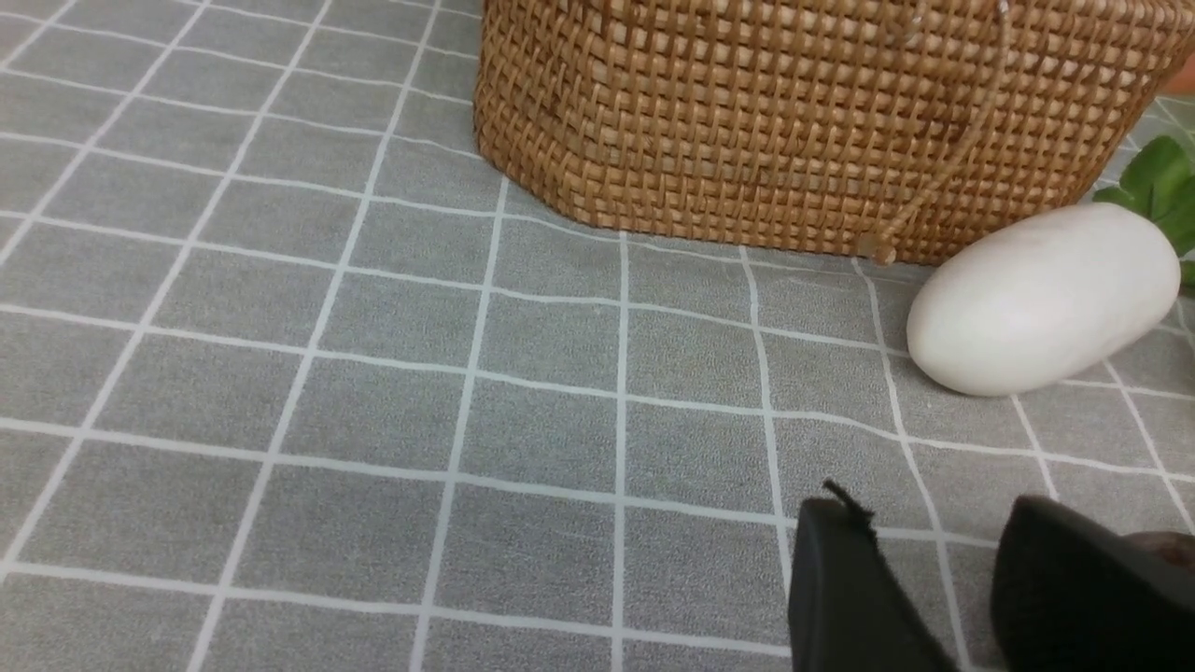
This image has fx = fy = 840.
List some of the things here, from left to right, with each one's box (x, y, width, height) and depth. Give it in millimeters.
- brown wicker basket: [474, 0, 721, 264], 305 mm
- white radish: [907, 203, 273, 193], 278 mm

